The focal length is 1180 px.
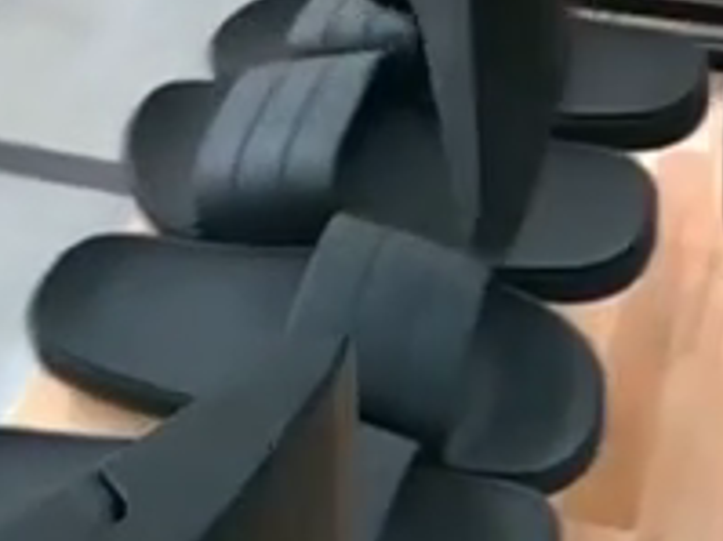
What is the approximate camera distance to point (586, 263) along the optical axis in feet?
1.595

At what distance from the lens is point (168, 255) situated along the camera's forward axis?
0.515 meters

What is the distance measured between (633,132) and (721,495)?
0.203 metres

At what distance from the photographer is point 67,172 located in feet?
7.153

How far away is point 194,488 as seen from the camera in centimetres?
7.6

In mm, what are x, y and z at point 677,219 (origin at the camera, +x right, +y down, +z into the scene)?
(204, -32, 739)

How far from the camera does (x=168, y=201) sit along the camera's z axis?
0.530 metres

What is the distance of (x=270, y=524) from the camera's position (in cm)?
8.2

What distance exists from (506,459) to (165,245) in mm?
178

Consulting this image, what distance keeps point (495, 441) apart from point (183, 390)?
0.120 metres

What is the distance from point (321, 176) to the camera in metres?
0.502

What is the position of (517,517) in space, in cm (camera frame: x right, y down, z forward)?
(5.5, 8.5, 41.1)

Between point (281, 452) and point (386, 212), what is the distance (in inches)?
17.15

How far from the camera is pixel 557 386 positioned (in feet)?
1.493

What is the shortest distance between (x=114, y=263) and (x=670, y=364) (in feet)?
1.061

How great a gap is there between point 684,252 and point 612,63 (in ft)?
0.626

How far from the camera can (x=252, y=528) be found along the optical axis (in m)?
0.079

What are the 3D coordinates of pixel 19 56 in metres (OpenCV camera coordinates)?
(-0.678, -0.435, 2.445)
